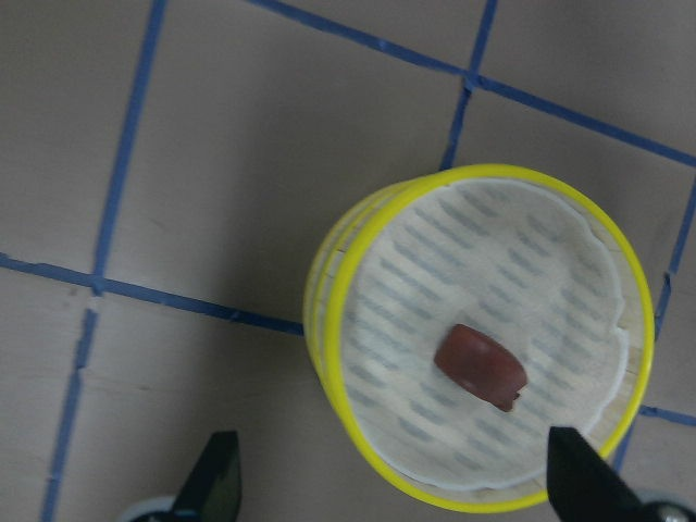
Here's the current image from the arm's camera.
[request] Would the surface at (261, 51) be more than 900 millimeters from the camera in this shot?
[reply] no
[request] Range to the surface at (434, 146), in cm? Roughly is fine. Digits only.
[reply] 42
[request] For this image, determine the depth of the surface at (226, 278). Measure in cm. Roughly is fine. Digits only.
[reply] 40
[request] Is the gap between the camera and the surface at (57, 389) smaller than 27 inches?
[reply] yes
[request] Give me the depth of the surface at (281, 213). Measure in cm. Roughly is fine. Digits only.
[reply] 41
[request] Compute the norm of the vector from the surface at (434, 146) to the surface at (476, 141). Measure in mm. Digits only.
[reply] 38
